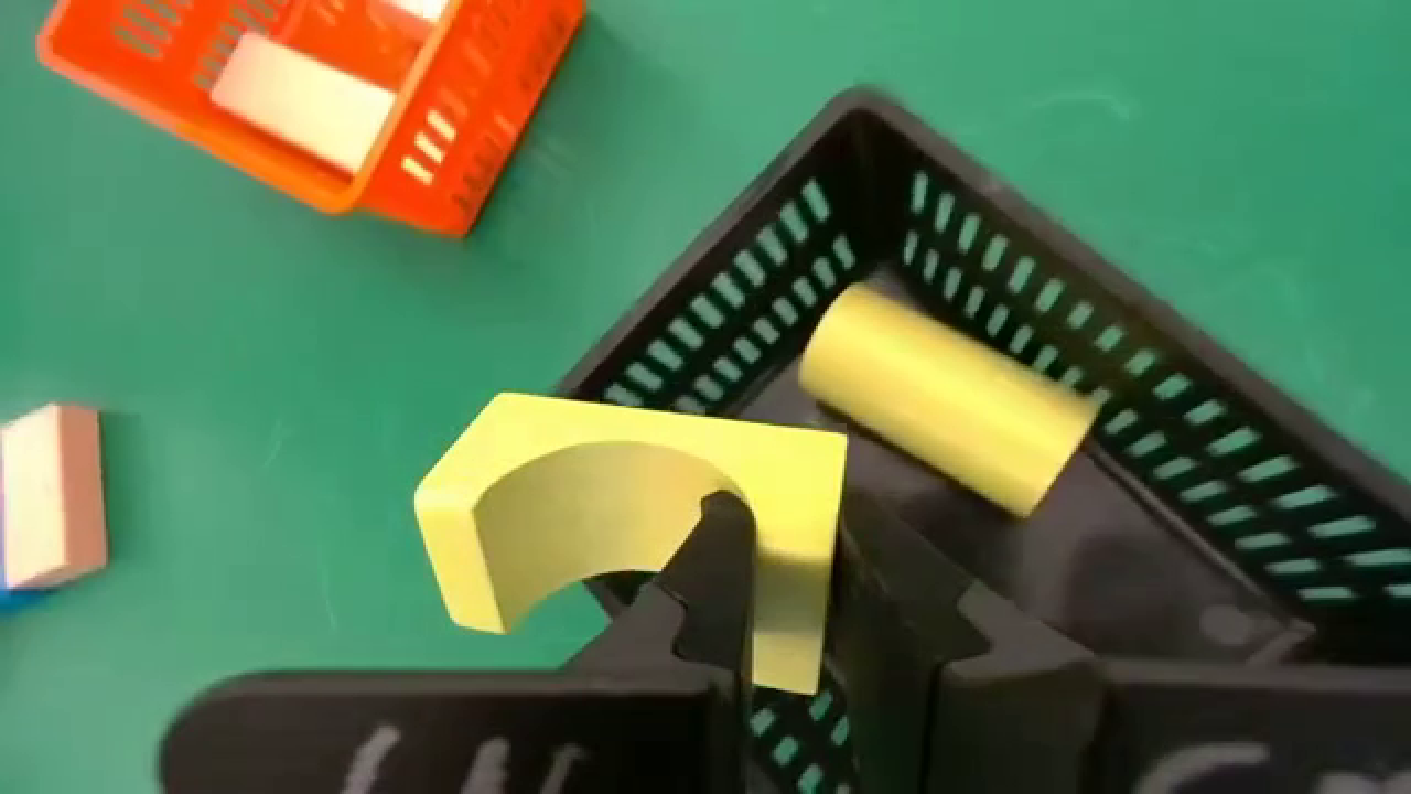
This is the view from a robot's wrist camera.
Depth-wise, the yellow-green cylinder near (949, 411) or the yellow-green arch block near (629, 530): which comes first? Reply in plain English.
When the yellow-green cylinder near (949, 411) and the yellow-green arch block near (629, 530) are compared by distance to the camera, the closer is the yellow-green arch block.
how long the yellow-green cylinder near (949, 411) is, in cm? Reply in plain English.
End to end, the yellow-green cylinder near (949, 411) spans about 5.9cm.
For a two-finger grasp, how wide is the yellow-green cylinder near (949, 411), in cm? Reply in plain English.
For the yellow-green cylinder near (949, 411), the width is 2.8cm.
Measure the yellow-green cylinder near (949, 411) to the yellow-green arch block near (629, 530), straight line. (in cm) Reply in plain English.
The estimated distance from the yellow-green arch block near (629, 530) to the yellow-green cylinder near (949, 411) is 7.5cm.
